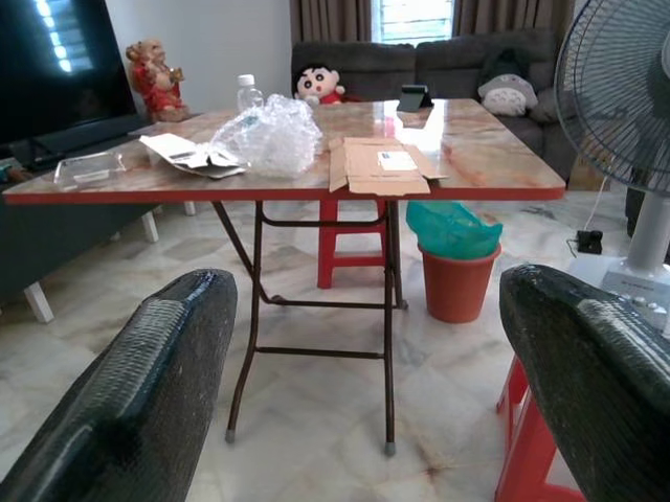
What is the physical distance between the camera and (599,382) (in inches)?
2.57

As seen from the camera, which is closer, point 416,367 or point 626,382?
point 626,382

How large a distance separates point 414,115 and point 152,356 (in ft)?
3.620

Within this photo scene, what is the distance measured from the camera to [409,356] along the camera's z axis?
134.7cm

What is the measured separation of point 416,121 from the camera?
1006 millimetres

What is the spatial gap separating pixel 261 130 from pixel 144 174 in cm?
25.0

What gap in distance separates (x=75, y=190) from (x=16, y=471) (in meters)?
0.740

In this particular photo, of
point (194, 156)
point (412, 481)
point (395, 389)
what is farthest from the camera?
point (395, 389)

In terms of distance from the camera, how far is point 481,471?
3.229 ft

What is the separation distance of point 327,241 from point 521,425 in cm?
99.9

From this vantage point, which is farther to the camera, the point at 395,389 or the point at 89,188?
the point at 395,389

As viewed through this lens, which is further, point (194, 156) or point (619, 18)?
point (194, 156)

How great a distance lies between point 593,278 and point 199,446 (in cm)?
88.7

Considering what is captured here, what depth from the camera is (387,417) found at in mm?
1051

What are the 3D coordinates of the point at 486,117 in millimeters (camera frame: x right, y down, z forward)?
(353, -324, 1022)

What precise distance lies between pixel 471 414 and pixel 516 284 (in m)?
1.166

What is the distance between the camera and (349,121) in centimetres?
105.9

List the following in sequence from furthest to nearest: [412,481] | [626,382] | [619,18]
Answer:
[412,481], [619,18], [626,382]

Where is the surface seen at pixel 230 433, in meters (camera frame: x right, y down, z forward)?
(-0.282, 0.471, 1.096)

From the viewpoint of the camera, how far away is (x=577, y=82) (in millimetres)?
615

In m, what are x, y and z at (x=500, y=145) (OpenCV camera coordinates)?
(0.290, -0.191, 0.765)

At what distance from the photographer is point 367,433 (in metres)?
1.099

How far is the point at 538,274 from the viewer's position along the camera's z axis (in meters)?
0.089
